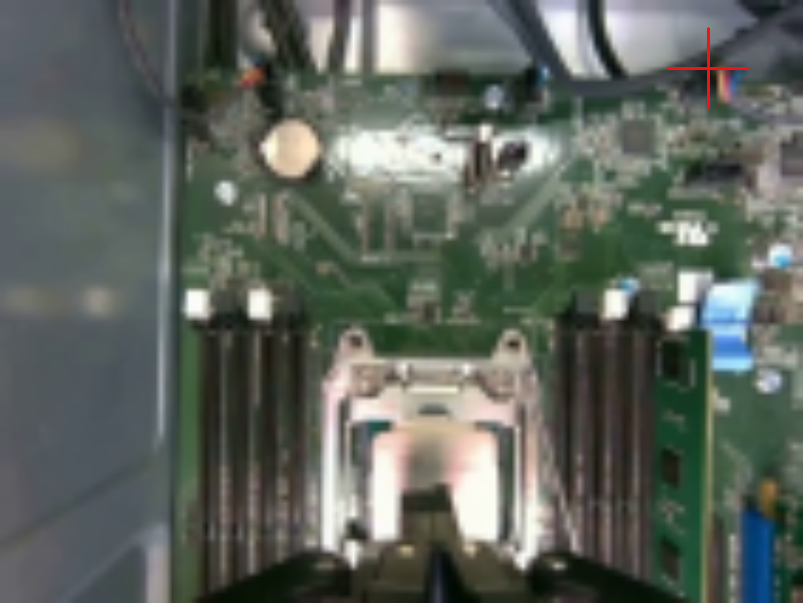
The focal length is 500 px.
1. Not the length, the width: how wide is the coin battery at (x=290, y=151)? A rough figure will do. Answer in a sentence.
To grasp the coin battery at (x=290, y=151), the gripper must open about 0.02 metres.
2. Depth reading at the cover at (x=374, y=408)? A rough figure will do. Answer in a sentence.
The distance from the camera to the cover at (x=374, y=408) comes out to 0.17 metres.
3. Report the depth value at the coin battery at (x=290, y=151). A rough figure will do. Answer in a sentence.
The estimated depth of the coin battery at (x=290, y=151) from the camera is 0.17 metres.
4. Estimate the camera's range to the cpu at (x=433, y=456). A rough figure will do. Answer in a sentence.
Looking through the camera, the cpu at (x=433, y=456) is about 0.17 metres away.
